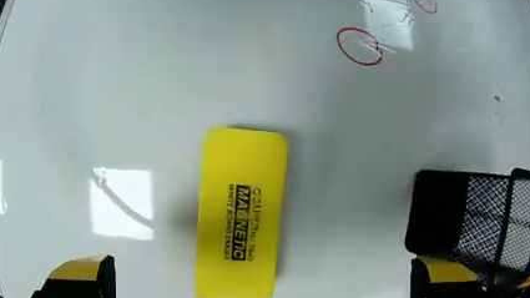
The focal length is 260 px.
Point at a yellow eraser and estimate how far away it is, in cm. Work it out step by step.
Pixel: (245, 161)
Edges: (198, 213), (279, 221)
Span in the image = √((279 − 198)² + (221 − 213)²) = 81 px
Real span ≈ 4.7 cm
Distance = focal length × real span ÷ span in the image = 260 × 4.7 ÷ 81 = 15.1 cm
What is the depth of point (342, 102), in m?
0.18
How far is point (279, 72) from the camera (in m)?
0.18
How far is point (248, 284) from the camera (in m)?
0.15
